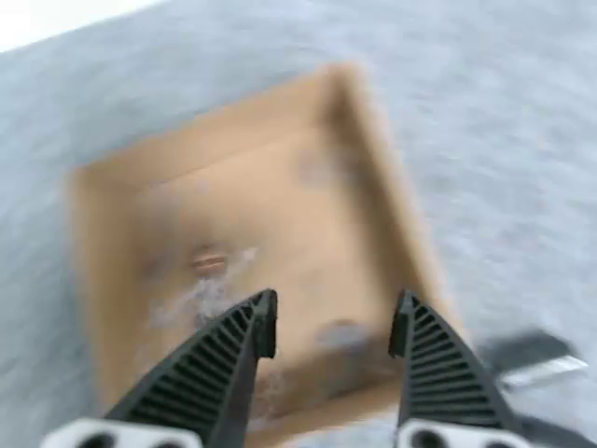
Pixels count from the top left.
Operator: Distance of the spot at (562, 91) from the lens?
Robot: 23.6 centimetres
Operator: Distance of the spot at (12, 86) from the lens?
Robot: 31.1 centimetres
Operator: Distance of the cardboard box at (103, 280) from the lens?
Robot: 20.8 centimetres
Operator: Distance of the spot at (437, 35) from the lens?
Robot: 25.8 centimetres
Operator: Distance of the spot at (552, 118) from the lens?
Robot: 23.4 centimetres
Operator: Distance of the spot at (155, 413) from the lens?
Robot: 8.0 centimetres
